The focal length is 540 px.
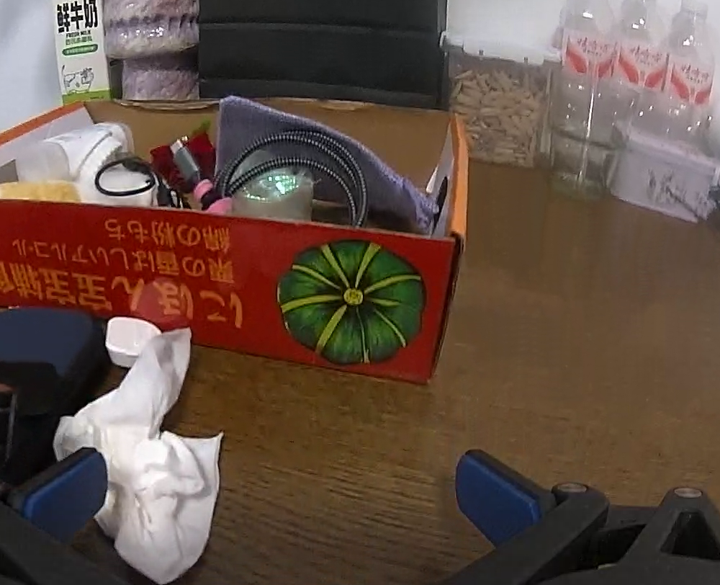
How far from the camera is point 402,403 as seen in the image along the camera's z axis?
223 mm

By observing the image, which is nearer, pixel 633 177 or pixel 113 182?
pixel 113 182

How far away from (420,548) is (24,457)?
13.4 centimetres

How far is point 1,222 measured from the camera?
0.22m

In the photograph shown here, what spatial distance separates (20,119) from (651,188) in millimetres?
929

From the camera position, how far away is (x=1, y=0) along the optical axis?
2.103 ft

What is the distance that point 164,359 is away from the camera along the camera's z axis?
0.19m

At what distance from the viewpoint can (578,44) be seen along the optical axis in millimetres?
482

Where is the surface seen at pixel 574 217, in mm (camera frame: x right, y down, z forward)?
(182, -64, 425)

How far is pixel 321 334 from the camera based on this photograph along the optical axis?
0.23 m

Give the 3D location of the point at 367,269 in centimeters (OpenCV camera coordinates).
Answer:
(0.3, -0.9, 20.4)

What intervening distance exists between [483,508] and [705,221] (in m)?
0.49

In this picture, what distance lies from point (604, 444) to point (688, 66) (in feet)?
1.57

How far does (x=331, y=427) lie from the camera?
0.683 feet

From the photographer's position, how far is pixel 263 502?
174 mm

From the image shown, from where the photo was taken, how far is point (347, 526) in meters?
0.17

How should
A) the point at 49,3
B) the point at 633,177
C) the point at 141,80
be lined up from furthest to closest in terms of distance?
the point at 49,3 → the point at 141,80 → the point at 633,177

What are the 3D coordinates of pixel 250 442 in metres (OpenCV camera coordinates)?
(-0.041, 0.058, 0.197)

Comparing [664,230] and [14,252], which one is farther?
[664,230]

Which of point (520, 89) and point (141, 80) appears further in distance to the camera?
point (141, 80)

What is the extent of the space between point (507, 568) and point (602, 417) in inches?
7.18

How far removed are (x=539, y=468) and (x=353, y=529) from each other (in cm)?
8.0

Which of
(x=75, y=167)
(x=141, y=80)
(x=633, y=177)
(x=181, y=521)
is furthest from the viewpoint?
(x=141, y=80)
